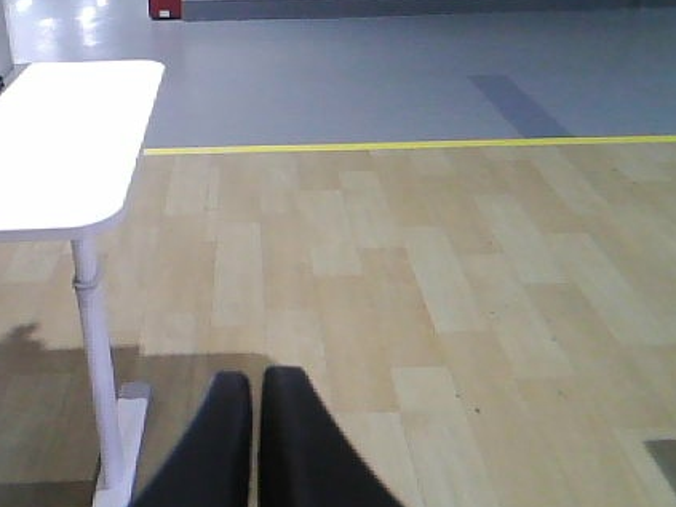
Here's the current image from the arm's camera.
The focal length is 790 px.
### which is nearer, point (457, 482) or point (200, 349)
point (457, 482)

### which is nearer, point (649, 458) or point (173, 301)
point (649, 458)

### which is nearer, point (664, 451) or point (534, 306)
point (664, 451)

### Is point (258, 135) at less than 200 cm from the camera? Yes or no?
no

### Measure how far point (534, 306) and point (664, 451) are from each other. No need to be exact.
46 cm

